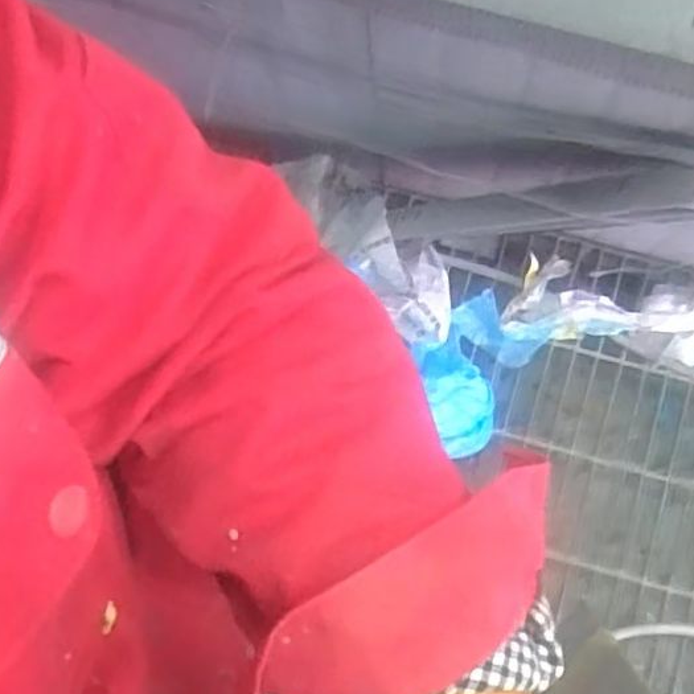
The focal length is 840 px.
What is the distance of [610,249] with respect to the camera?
4.610 feet

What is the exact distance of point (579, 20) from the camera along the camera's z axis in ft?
1.932

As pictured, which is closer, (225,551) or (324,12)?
(225,551)

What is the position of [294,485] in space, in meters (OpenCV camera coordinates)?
(-0.019, 0.050, 0.309)

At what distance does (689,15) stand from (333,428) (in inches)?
16.26

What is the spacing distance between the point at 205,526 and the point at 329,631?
2.92 inches

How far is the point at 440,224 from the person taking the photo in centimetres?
124.9

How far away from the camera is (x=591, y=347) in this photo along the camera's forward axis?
4.610 ft

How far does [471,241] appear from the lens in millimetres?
1425

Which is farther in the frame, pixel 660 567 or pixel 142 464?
pixel 660 567

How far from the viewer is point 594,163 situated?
103.0 cm

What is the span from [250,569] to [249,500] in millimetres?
26

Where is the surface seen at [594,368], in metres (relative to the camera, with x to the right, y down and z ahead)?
(0.472, 0.041, 1.574)

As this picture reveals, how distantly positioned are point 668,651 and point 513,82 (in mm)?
1043

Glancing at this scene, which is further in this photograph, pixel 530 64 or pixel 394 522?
pixel 530 64

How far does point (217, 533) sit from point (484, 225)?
0.922 meters

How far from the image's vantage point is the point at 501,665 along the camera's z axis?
29.7cm

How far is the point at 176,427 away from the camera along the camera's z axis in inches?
12.81

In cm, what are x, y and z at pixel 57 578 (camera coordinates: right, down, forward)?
(-8.5, 6.8, 25.8)

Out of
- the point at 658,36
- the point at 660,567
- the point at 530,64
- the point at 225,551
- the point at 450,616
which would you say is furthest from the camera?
the point at 660,567

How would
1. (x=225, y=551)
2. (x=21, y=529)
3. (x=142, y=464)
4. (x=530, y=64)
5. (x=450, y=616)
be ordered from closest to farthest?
(x=21, y=529) < (x=450, y=616) < (x=225, y=551) < (x=142, y=464) < (x=530, y=64)

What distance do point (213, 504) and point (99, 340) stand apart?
0.262 feet

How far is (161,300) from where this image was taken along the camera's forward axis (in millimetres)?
298
